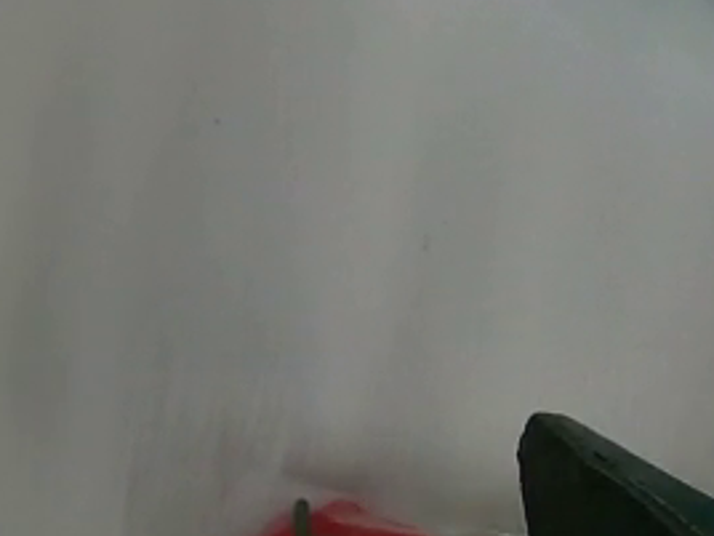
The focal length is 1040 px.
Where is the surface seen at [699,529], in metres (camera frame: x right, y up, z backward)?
(0.032, -0.025, -0.104)

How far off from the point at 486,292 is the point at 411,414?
5.1 centimetres

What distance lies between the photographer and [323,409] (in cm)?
36.6

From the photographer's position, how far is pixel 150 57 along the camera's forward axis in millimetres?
369

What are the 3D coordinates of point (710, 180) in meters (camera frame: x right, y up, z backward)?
(0.124, 0.031, -0.390)

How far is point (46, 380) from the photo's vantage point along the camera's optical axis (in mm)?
355

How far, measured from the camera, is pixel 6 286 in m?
0.356

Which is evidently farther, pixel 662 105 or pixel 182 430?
pixel 662 105

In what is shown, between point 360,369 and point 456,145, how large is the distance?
8.7 centimetres

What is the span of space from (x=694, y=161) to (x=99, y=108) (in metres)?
0.212

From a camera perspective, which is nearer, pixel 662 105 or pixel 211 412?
pixel 211 412

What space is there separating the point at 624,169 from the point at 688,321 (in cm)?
5.8

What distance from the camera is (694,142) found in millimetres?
391

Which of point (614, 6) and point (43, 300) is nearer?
point (43, 300)

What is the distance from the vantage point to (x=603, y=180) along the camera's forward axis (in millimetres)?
386

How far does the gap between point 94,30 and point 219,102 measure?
0.171 ft

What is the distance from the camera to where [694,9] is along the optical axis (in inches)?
15.54

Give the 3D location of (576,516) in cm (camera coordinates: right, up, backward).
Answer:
(2.7, -3.1, -13.1)

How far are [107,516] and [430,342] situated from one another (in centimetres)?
12.9

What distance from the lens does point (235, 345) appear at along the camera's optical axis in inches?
14.35

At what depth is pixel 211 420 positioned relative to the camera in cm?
36.1
